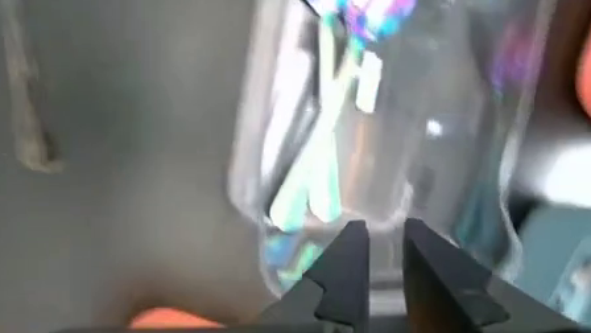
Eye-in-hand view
<question>How far does the camera sit from the spot at (104, 201)? I need it in cm.</question>
<answer>Approximately 26.4 cm.</answer>
<question>The spot at (579, 216): how much farther than the spot at (201, 172)? I need it in cm.</question>
<answer>8.6 cm.</answer>
<question>Which is closer to where the photo was taken from, the spot at (557, 83) or the spot at (358, 198)?</question>
<answer>The spot at (358, 198) is the nearer one.</answer>
<question>Q: distance between the spot at (557, 83) and the spot at (358, 198)? I need it in cm.</question>
<answer>About 23.7 cm.</answer>
<question>what is distance of the spot at (298, 119) to the camera
I need it in cm.</question>
<answer>It's 29.8 cm away.</answer>
<question>The spot at (300, 112) is how far from the camera? I need it in cm.</question>
<answer>That's 29.7 cm.</answer>
